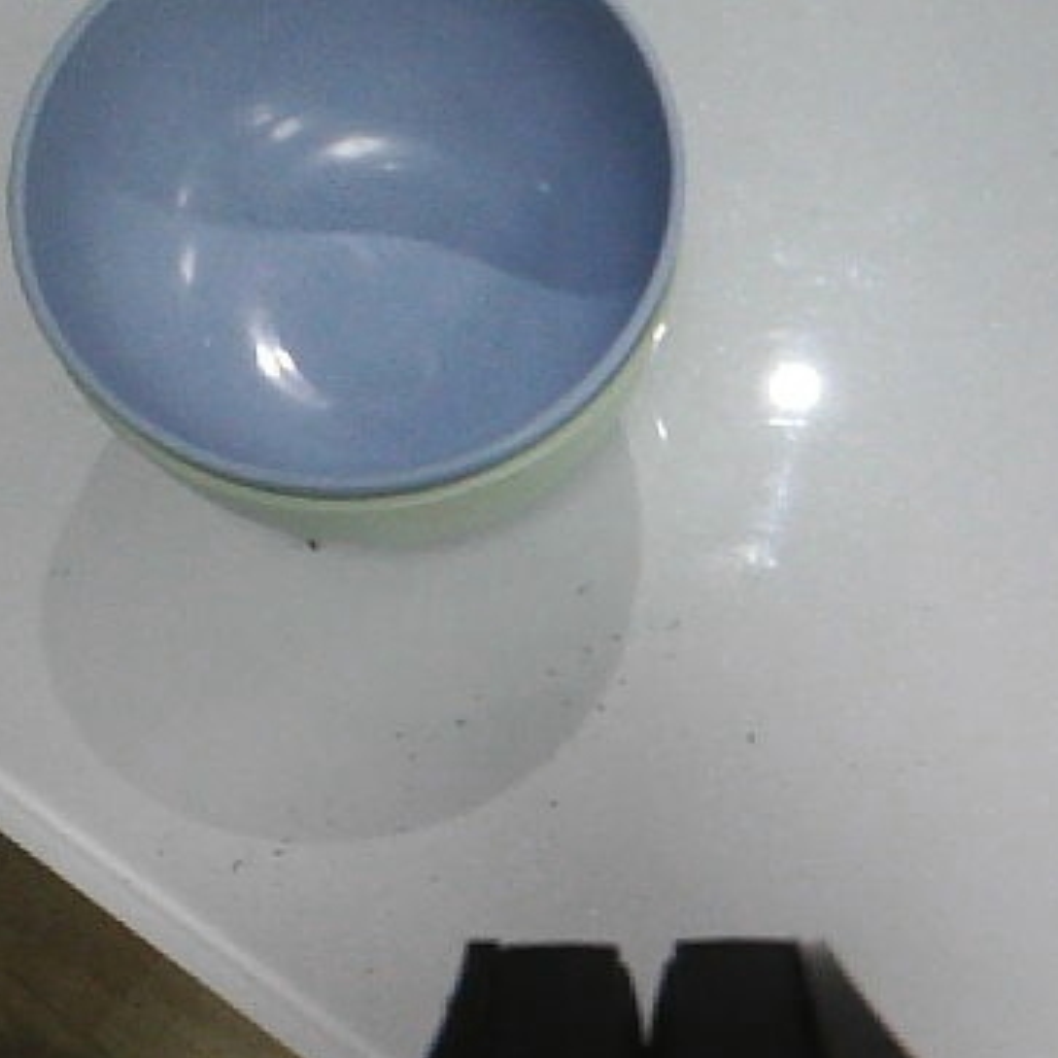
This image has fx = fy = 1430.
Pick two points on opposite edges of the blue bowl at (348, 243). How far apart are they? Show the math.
True size ~ 13.0 cm
Edges: (16, 249), (674, 249)
Apparent size = 674 - 16 = 658 px
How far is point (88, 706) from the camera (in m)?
0.327
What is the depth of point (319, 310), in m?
0.342
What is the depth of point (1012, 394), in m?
0.357
